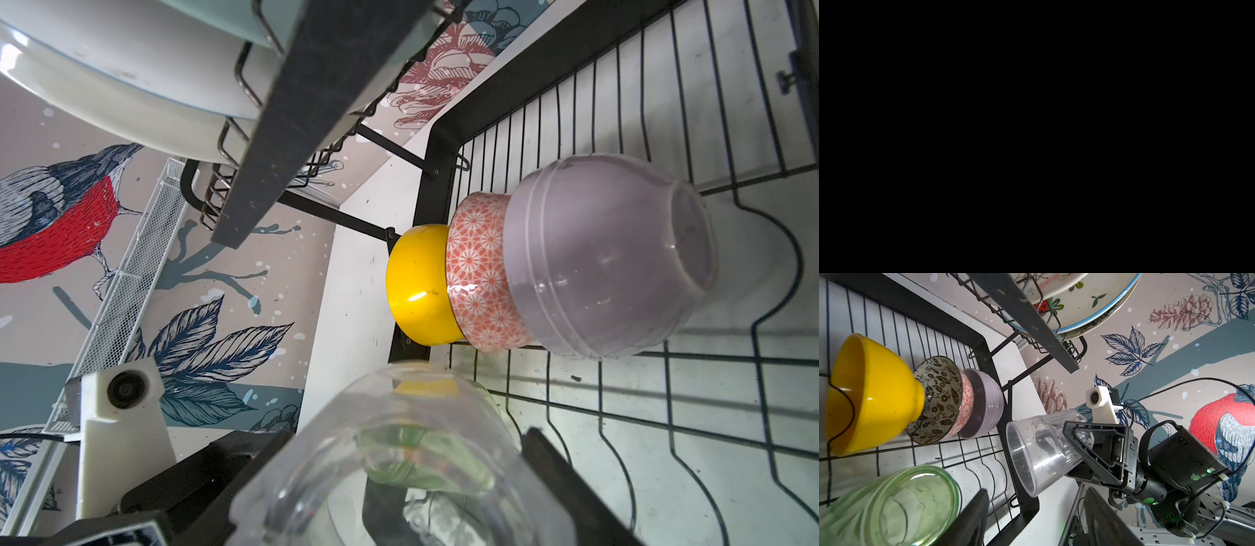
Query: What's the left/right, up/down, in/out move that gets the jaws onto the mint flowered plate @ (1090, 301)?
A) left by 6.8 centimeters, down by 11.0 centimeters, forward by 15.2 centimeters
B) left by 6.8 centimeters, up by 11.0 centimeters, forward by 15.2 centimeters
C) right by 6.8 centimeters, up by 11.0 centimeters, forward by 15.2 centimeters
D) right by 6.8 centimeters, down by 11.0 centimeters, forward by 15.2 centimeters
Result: C
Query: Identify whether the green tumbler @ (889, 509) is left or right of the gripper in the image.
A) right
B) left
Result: B
